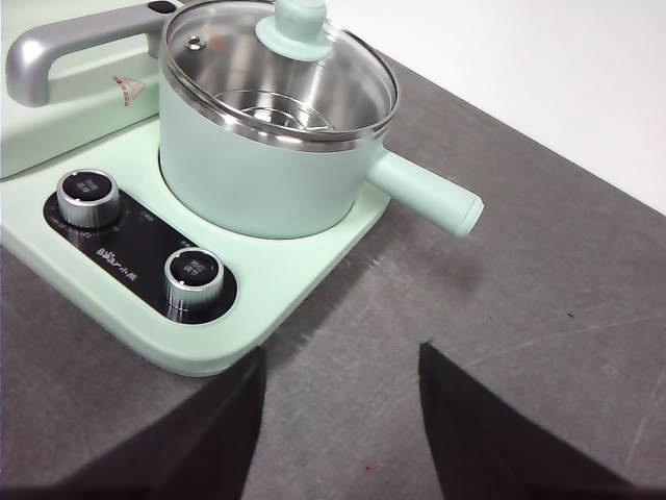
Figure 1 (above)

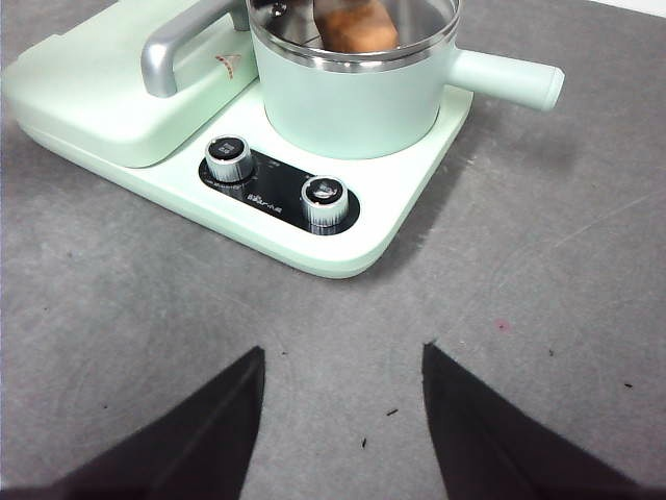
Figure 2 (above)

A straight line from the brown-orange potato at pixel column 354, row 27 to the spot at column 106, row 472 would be 34.2 centimetres long.
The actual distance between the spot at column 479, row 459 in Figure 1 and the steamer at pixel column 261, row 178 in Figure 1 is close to 23.0 centimetres.
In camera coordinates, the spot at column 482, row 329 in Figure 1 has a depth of 40.3 centimetres.
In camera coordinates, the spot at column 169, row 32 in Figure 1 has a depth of 29.7 centimetres.
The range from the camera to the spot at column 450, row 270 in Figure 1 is 43.9 centimetres.
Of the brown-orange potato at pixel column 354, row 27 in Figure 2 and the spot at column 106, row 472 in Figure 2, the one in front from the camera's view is the spot at column 106, row 472 in Figure 2.
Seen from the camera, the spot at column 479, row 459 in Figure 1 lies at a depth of 8.2 centimetres.
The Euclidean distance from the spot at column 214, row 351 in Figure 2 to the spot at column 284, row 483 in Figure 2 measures 10.3 centimetres.
